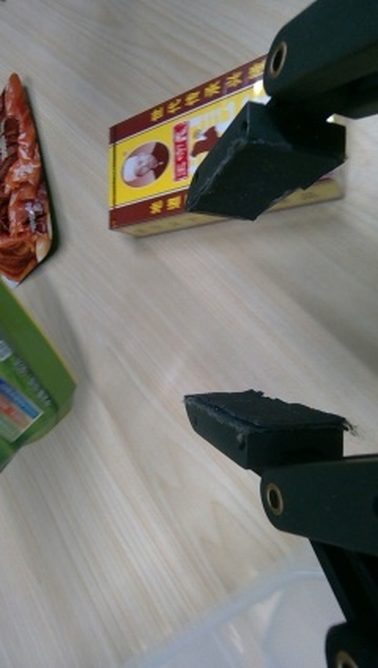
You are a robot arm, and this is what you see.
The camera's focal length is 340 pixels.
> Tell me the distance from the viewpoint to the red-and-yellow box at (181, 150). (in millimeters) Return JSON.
{"answer_mm": 164}
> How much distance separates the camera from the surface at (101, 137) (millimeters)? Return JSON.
{"answer_mm": 230}
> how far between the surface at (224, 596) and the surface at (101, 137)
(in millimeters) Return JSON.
{"answer_mm": 287}
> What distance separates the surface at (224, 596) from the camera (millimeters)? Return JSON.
{"answer_mm": 179}
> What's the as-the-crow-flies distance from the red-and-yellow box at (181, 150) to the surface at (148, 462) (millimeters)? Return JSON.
{"answer_mm": 173}
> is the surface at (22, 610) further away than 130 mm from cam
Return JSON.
{"answer": true}
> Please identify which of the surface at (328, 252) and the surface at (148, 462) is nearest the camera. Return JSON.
{"answer": "surface at (328, 252)"}
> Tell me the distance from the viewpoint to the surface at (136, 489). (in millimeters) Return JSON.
{"answer_mm": 213}
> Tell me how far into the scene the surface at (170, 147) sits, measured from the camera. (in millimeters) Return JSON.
{"answer_mm": 167}
